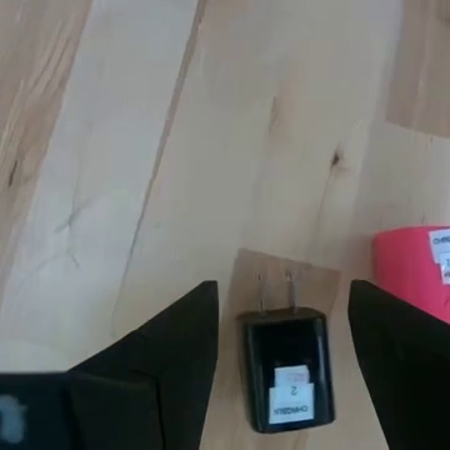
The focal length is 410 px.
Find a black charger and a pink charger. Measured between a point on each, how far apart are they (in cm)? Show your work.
Black charger: at (285, 369), depth ≈ 14.1 cm
Pink charger: at (430, 271), depth ≈ 15.1 cm
Offset in the image plane ≈ 6.4 cm
Depth offset = 15.1 - 14.1 = 1.0 cm
Total distance = √(offset in the image plane² + depth offset²) = √(6.4² + 1.0²) = 6.5 cm
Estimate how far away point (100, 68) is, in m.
0.17
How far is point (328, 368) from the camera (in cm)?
14.4
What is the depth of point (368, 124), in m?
0.19
